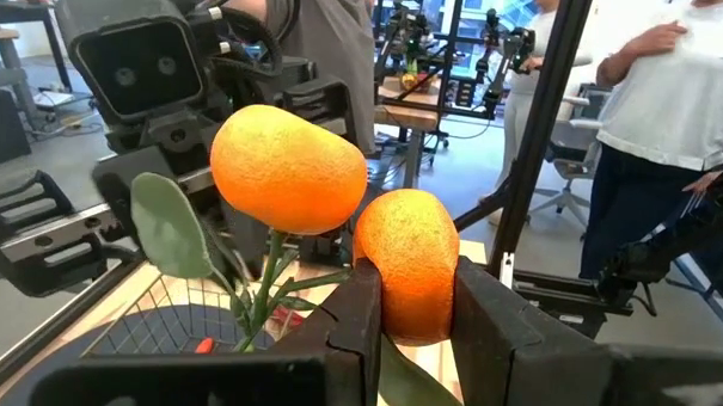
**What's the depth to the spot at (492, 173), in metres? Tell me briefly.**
3.512 m or so.

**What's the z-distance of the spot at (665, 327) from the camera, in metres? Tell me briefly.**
Around 2.002 m.

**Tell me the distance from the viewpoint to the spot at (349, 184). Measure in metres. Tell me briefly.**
It's about 0.110 m away.

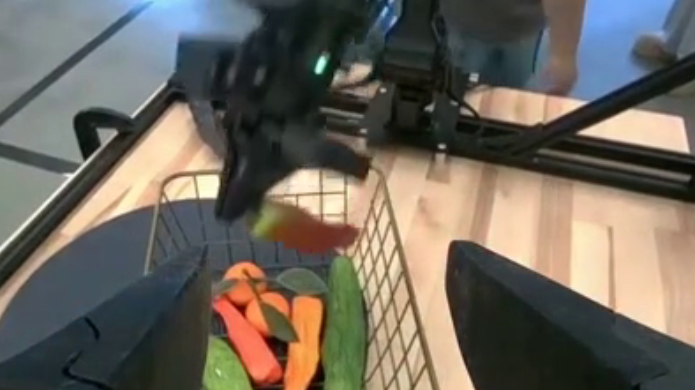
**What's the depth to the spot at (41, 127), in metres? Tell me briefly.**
2.168 m or so.

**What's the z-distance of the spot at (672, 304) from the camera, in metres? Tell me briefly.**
Around 0.634 m.

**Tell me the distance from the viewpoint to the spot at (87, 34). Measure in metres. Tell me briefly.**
It's about 2.763 m away.

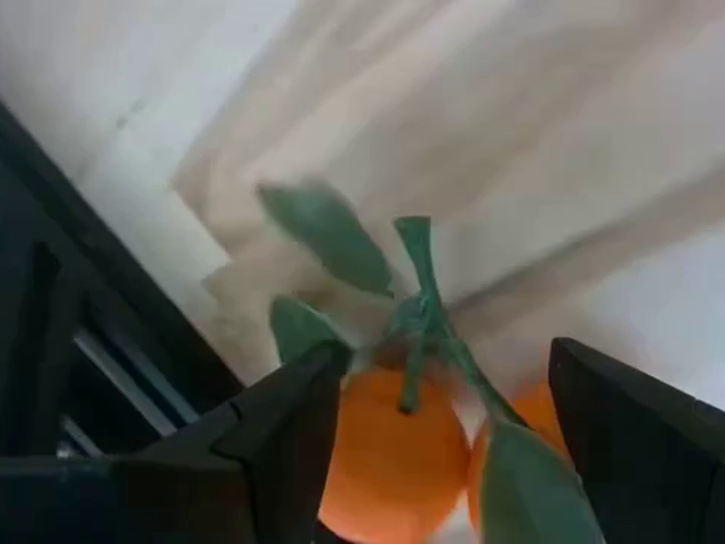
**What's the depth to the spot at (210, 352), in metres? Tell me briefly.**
0.168 m or so.

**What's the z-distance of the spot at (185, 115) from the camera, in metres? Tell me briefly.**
Around 0.135 m.

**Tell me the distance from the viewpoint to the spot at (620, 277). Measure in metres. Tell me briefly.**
It's about 0.111 m away.

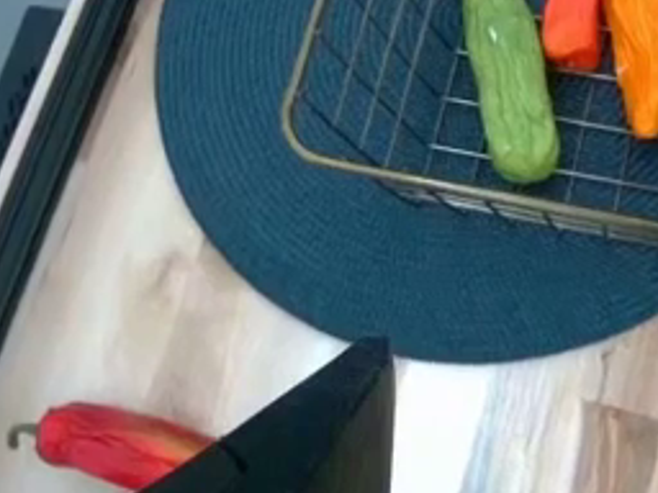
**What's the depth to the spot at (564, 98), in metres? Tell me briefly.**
0.438 m or so.

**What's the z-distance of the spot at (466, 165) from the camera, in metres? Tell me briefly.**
Around 0.445 m.

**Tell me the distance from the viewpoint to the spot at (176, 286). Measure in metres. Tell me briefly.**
It's about 0.480 m away.

